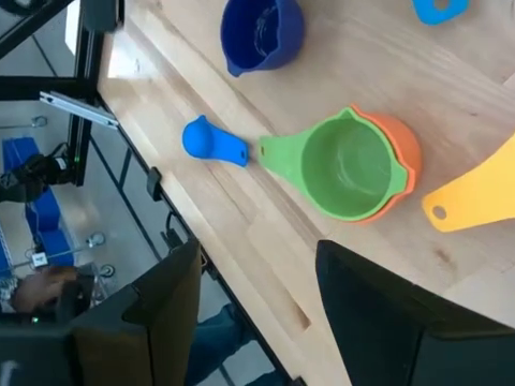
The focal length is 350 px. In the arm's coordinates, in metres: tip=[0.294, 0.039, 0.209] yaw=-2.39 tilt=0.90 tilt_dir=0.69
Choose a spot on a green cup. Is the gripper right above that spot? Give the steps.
Green cup: pixel (335, 160)
Going straight down, the gripper lands at: (464, 169)
Gap right in the picture ≈ -0.101 m
Gap up in the picture ≈ -0.013 m (measured in the arm's xy plane; from this camera angle, the point appears above the landing spot)
Picture right, in the arm's axes = (cos(yaw), sin(yaw)) = (cos(-2.39), sin(-2.39)) = (-0.731, -0.683)
Picture up, in the arm's axes = (-sin(yaw), cos(yaw)) = (0.683, -0.731)
Move = gap right × picture right + gap up × picture up = -0.101 × (-0.731, -0.683) + (-0.013) × (0.683, -0.731) = (0.065, 0.078) m
New position = tip + move = (0.294, 0.039) + (0.065, 0.078) = (0.359, 0.117) m
Length of the move = √(0.065² + 0.078²) = 0.102 m
Lined up (within 0.02 m)? 0.102 ≥ 0.02, so no
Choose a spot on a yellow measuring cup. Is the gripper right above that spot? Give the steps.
Yellow measuring cup: pixel (512, 188)
Going straight down, the gripper lands at: (464, 169)
Gap right in the picture ≈ 0.025 m
Gap up in the picture ≈ -0.006 m
Picture right, in the arm's axes = (cos(yaw), sin(yaw)) = (cos(-2.39), sin(-2.39)) = (-0.731, -0.683)
Picture up, in the arm's axes = (-sin(yaw), cos(yaw)) = (0.683, -0.731)
Move = gap right × picture right + gap up × picture up = 0.025 × (-0.731, -0.683) + (-0.006) × (0.683, -0.731) = (-0.022, -0.013) m
New position = tip + move = (0.294, 0.039) + (-0.022, -0.013) = (0.272, 0.026) m
Length of the move = √((-0.022)² + (-0.013)²) = 0.026 m
Lined up (within 0.02 m)? 0.026 ≥ 0.02, so no
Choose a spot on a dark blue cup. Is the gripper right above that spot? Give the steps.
Dark blue cup: pixel (263, 28)
Going straight down, the gripper lands at: (464, 169)
Gap right in the picture ≈ -0.207 m
Gap up in the picture ≈ 0.104 m
Picture right, in the arm's axes = (cos(yaw), sin(yaw)) = (cos(-2.39), sin(-2.39)) = (-0.731, -0.683)
Picture up, in the arm's axes = (-sin(yaw), cos(yaw)) = (0.683, -0.731)
Move = gap right × picture right + gap up × picture up = -0.207 × (-0.731, -0.683) + 0.104 × (0.683, -0.731) = (0.222, 0.065) m
New position = tip + move = (0.294, 0.039) + (0.222, 0.065) = (0.516, 0.104) m
Length of the move = √(0.222² + 0.065²) = 0.231 m
Lined up (within 0.02 m)? 0.231 ≥ 0.02, so no
